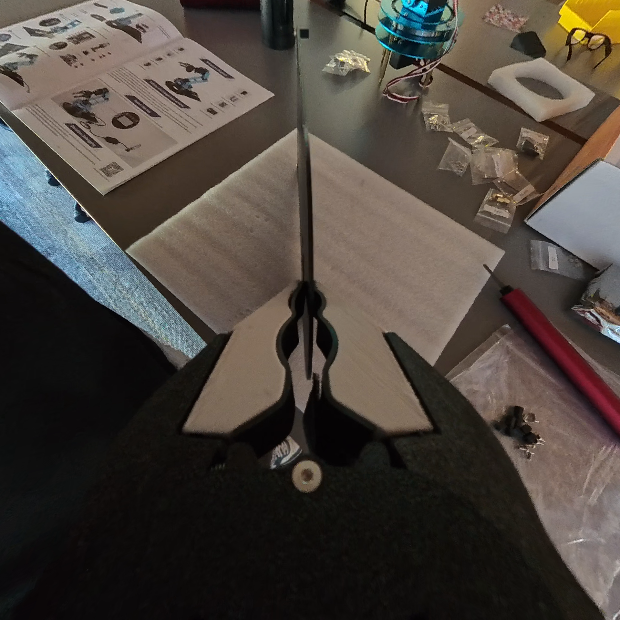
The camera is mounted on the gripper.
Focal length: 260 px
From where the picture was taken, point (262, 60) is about 43.0cm away.
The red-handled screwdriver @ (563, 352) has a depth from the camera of 24.3cm.
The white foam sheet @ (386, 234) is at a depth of 30.1cm.
